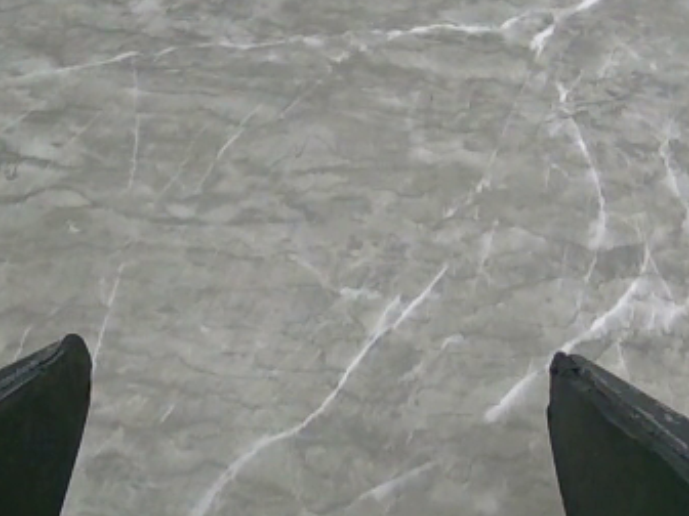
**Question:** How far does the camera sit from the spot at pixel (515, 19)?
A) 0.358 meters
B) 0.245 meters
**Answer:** A

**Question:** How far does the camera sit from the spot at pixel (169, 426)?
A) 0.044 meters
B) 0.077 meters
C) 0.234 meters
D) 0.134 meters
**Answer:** C

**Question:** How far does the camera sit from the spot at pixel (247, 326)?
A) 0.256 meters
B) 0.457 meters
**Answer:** A

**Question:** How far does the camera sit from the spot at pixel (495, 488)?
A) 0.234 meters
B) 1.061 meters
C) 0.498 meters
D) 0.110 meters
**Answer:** A

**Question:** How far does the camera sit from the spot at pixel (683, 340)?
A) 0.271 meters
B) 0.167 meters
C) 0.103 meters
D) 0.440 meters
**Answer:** A

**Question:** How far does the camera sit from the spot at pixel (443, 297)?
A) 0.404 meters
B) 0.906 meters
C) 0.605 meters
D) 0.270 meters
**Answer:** D

